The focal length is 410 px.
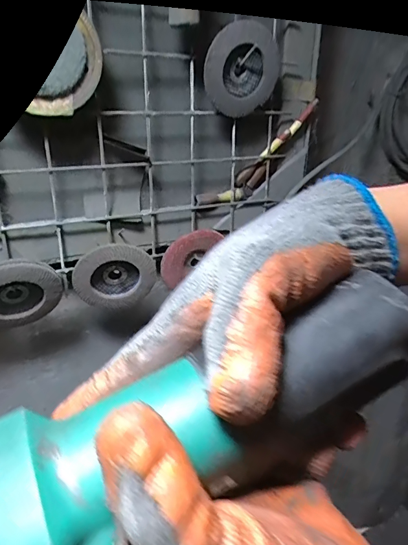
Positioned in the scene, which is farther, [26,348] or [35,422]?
[26,348]

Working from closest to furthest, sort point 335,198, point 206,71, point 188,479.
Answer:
point 188,479, point 335,198, point 206,71

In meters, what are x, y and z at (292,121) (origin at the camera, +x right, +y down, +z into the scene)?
(0.113, -0.193, 0.520)

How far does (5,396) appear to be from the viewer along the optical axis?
20.21 inches

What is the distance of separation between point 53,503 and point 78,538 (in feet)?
0.045

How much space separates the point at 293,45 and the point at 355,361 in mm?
457

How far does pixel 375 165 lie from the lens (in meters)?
0.746

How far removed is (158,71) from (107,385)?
1.276ft

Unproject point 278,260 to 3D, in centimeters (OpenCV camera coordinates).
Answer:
(3.0, -0.5, 16.2)

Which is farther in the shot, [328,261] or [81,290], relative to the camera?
[81,290]

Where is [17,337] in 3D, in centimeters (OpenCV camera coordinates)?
(-22.7, 7.8, 49.5)

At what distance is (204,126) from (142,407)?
40.9 cm

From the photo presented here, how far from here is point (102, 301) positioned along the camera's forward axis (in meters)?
0.477

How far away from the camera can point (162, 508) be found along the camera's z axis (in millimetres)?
124

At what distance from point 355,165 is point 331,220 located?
0.604 metres

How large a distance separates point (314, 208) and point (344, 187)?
0.028 m

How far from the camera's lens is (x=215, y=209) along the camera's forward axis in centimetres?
51.1

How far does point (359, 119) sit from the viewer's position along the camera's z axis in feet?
2.266

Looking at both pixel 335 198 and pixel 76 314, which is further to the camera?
pixel 76 314

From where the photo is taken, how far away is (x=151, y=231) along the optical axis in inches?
18.97

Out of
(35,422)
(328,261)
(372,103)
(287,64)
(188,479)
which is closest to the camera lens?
(188,479)

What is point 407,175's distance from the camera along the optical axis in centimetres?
75.6

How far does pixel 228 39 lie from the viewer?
0.416 metres
